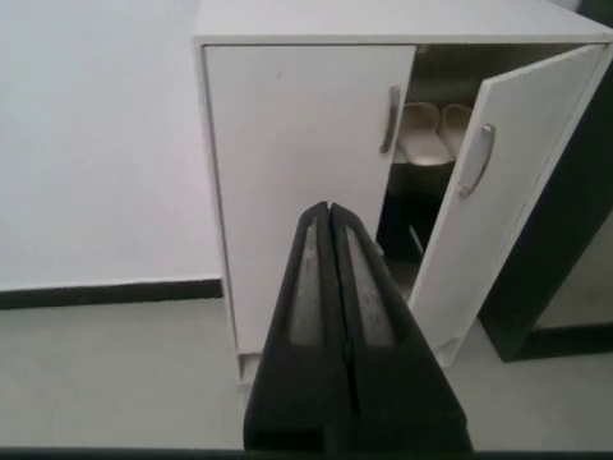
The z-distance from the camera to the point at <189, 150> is 83.4 centimeters.
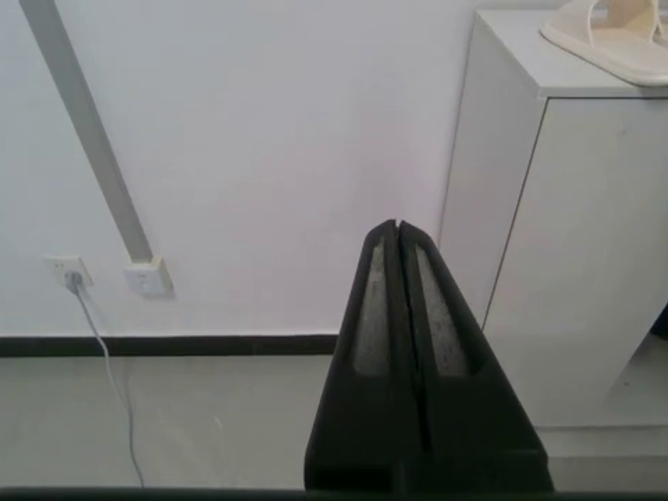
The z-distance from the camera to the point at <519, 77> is 43.7 centimeters.
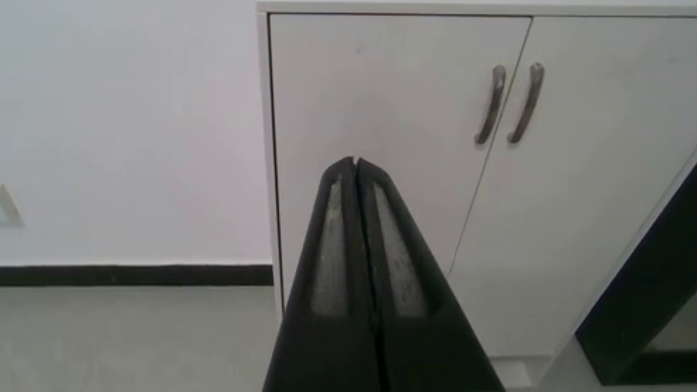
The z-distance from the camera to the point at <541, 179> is 57.3 centimeters.
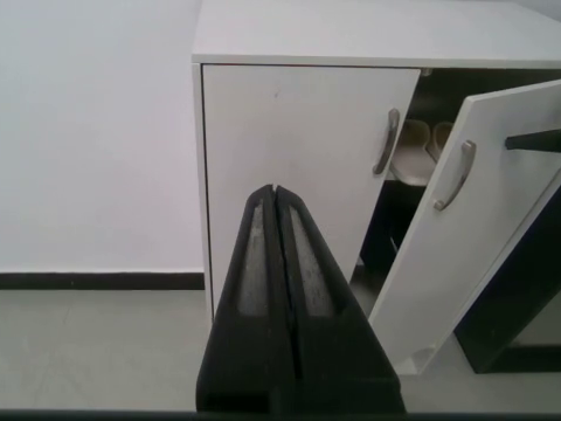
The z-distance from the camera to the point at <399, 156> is 64.1 centimeters.
